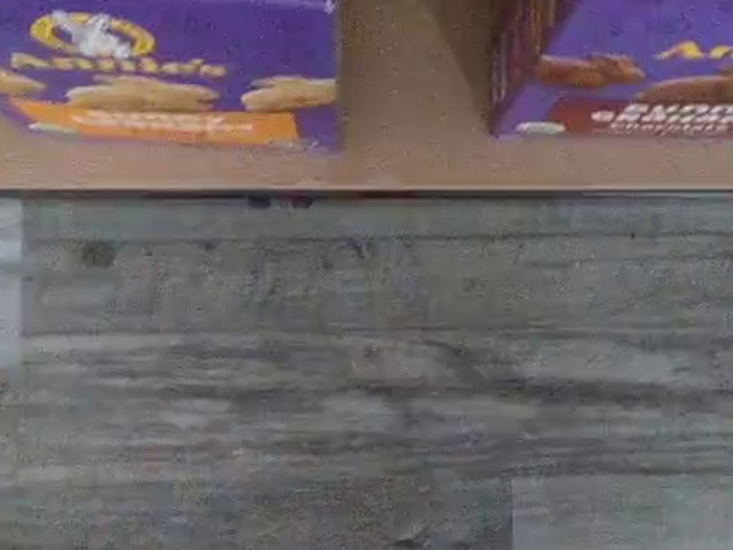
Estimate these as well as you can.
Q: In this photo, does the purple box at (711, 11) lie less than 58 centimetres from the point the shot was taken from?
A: Yes
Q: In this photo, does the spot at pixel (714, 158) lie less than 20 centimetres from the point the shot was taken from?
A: No
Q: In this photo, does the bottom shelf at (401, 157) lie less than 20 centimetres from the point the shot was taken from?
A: No
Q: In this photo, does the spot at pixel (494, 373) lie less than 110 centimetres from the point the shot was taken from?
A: Yes
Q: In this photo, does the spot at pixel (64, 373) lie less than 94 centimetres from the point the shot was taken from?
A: Yes
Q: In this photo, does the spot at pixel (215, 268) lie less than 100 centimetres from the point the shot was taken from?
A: Yes
